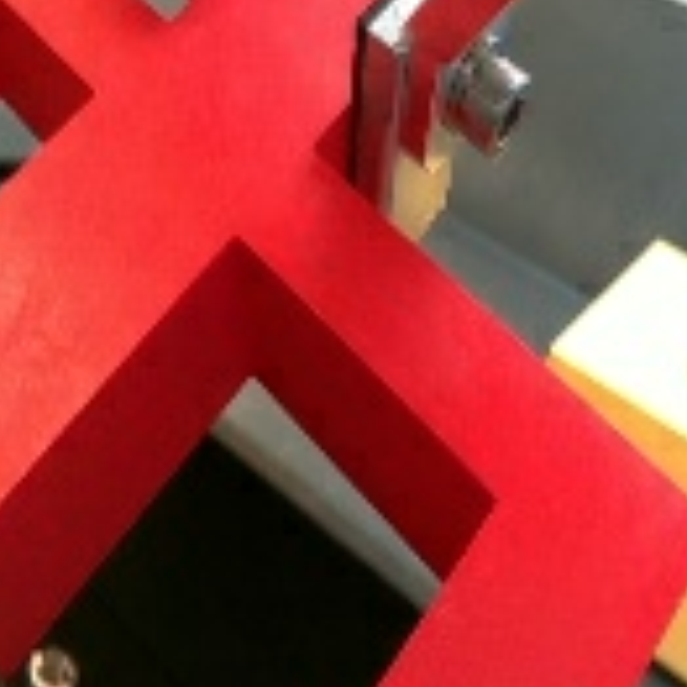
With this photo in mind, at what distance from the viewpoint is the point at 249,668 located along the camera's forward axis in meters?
0.156

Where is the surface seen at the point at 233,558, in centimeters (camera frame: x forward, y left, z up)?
(15.5, 2.1, -3.1)

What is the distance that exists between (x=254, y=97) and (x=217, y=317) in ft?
0.085

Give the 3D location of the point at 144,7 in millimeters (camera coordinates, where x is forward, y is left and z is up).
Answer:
(129, 32, 41)

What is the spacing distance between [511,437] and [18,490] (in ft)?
0.199

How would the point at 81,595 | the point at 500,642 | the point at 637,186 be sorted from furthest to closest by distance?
the point at 637,186
the point at 81,595
the point at 500,642

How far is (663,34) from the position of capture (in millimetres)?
507

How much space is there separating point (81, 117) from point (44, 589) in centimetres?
5.2

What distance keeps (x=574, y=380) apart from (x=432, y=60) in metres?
0.153

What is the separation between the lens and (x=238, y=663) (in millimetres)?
157

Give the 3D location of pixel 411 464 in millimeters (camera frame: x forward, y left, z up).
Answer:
(110, -9, -12)

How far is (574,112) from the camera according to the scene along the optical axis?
0.533m

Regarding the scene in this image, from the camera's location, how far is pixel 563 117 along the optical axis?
0.536m

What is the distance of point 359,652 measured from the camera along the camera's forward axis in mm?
145

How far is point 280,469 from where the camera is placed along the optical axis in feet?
0.506

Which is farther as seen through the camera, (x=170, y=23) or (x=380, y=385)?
(x=170, y=23)

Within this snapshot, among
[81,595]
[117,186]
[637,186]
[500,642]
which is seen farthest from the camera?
[637,186]

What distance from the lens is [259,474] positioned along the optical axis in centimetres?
15.0

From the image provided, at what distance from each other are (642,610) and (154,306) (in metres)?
0.065

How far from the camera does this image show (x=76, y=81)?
125 millimetres

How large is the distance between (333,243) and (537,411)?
1.23 inches

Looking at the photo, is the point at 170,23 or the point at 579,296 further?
the point at 579,296

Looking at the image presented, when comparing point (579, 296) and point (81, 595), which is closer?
point (81, 595)
